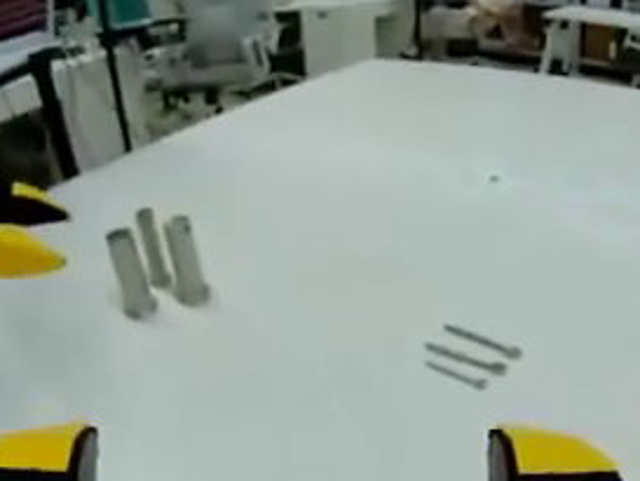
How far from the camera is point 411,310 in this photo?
0.332 meters

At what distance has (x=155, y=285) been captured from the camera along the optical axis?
0.379 meters

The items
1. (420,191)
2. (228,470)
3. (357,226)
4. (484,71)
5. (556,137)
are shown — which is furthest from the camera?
(484,71)

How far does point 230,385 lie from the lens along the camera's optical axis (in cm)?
28.0

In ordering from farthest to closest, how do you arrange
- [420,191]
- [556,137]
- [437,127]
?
1. [437,127]
2. [556,137]
3. [420,191]

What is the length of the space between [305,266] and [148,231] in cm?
12.4

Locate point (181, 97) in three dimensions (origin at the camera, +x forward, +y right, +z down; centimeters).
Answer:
(285.3, -83.4, -86.9)

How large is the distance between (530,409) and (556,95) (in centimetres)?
74.1

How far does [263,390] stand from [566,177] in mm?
407

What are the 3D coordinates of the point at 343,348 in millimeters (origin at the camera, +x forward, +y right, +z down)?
(305, 15, 67)

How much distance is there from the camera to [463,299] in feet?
1.101

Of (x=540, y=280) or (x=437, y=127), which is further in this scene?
(x=437, y=127)

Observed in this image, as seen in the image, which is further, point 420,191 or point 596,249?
point 420,191

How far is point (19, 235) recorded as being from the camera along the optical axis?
0.870 ft

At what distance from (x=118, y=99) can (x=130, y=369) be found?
186.9cm

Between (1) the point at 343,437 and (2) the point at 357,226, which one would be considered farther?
(2) the point at 357,226

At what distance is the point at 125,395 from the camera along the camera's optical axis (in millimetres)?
273

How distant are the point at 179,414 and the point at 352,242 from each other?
0.209m

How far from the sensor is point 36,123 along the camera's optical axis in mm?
2086

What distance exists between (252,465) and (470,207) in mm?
317

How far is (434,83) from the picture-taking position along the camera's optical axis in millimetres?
919

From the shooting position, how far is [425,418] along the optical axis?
249mm

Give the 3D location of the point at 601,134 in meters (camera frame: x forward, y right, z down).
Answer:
(0.617, 0.404, -0.143)
